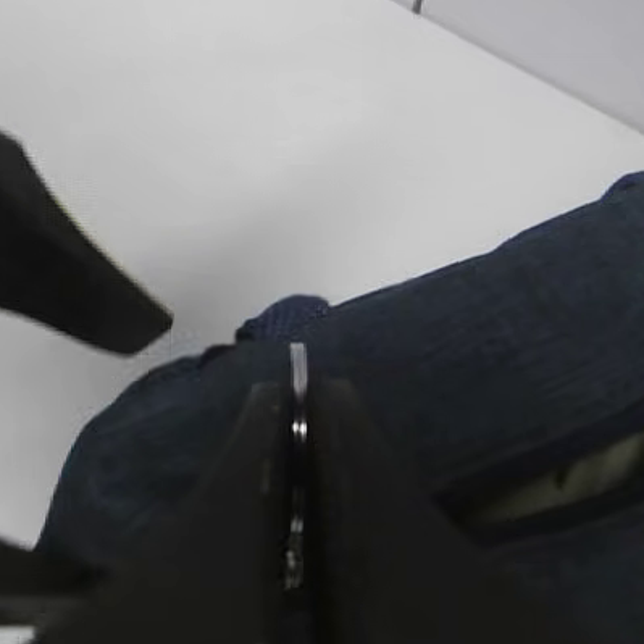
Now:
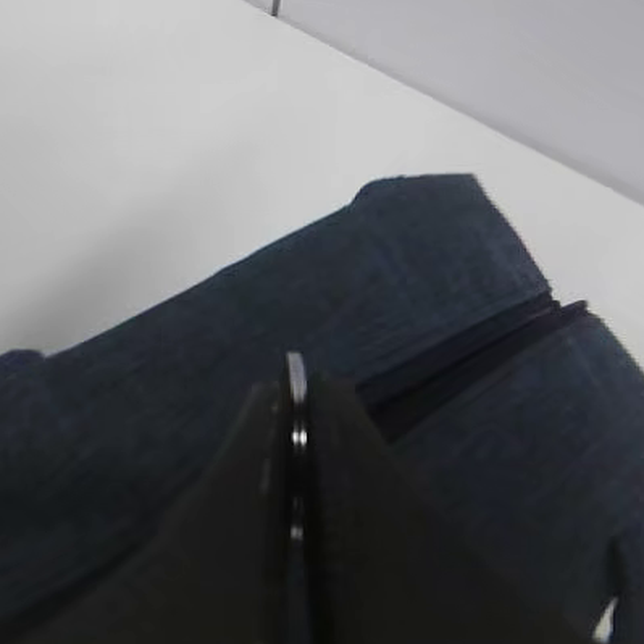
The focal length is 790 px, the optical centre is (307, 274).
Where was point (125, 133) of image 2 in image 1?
[269, 130]
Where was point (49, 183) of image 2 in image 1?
[195, 178]
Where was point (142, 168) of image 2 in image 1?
[286, 167]
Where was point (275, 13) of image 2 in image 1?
[418, 11]
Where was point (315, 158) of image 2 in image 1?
[462, 163]
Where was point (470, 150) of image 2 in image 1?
[627, 160]
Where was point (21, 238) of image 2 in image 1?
[169, 232]
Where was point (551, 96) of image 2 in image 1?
out of view
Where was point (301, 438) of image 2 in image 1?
on the gripper
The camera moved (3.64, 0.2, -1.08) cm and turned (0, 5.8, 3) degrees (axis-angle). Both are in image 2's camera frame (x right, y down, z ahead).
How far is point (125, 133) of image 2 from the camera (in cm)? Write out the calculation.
Match in image 1: (269, 130)
Lens distortion: small
Without the rotation = (269, 130) rotated by (0, -5.8, -3) degrees = (181, 133)
Shift in x = 181 − 125 = 56 px
Pixels from centre = 181 − 307 = -126 px
Depth = (focal length × move right − pixels from centre × move ahead) / shift = (790 × 3.64 − (-126) × (-1.08)) / 56 = (2875.6 − 136.08) / 56 = 2739.52 / 56 = 48.9 cm
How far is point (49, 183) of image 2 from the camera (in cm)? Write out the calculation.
Match in image 1: (195, 178)
Lens distortion: small
Without the rotation = (195, 178) rotated by (0, -5.8, -3) degrees = (107, 184)
Shift in x = 107 − 49 = 58 px
Pixels from centre = 107 − 307 = -200 px
Depth = (focal length × move right − pixels from centre × move ahead) / shift = (790 × 3.64 − (-200) × (-1.08)) / 58 = (2875.6 − 216) / 58 = 2659.6 / 58 = 45.9 cm
